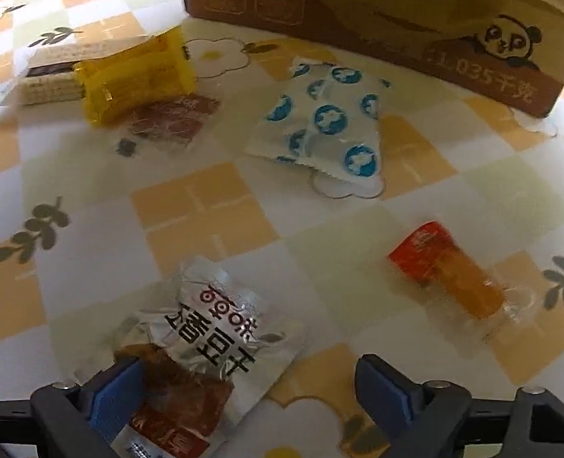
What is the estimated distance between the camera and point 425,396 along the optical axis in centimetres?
9.3

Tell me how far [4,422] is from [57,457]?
1.9 cm

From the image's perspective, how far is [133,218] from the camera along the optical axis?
213 millimetres

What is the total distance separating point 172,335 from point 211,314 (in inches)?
0.73

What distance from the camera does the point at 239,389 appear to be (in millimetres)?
160

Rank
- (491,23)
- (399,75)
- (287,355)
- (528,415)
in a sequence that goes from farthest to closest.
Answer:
1. (399,75)
2. (491,23)
3. (287,355)
4. (528,415)

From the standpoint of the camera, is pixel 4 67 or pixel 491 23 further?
pixel 4 67

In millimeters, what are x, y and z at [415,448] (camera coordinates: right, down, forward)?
(24, 37, 66)

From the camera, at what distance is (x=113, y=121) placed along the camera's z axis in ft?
0.840

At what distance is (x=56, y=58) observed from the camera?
270mm

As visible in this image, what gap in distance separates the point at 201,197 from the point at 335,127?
79mm

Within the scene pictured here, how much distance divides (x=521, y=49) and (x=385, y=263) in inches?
7.58

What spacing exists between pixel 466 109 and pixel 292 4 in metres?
0.149

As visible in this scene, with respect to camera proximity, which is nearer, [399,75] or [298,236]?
[298,236]

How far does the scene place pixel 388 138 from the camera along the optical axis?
10.13 inches

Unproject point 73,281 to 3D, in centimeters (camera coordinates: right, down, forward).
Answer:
(-9.8, 2.4, 18.8)

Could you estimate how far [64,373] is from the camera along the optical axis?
161mm

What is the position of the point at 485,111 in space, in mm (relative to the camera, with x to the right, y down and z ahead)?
(148, -87, 285)

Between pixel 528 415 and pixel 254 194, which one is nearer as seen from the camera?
pixel 528 415

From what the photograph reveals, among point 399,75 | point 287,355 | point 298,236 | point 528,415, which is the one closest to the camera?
point 528,415

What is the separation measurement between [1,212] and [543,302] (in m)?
0.299

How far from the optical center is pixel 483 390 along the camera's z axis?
167 millimetres

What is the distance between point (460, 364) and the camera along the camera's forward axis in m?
0.174
